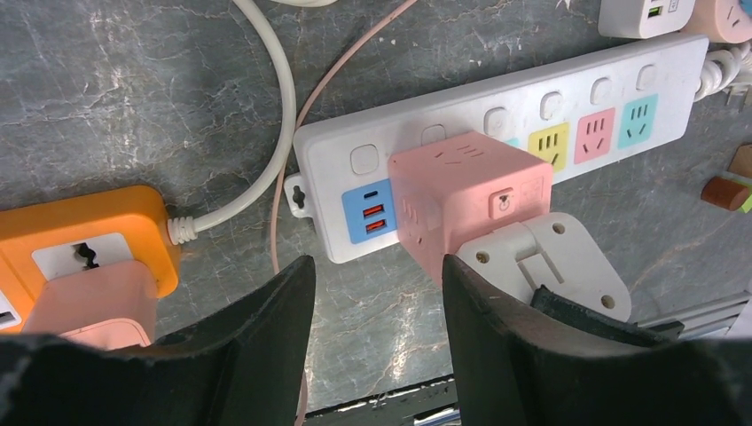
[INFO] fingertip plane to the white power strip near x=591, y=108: 133mm
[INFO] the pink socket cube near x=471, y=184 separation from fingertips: 56mm
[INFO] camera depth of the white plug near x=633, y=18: 240mm
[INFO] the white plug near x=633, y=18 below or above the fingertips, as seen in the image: above
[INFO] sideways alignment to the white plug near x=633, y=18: right: 162mm
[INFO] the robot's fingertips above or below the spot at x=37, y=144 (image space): below
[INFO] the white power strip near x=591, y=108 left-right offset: right: 142mm
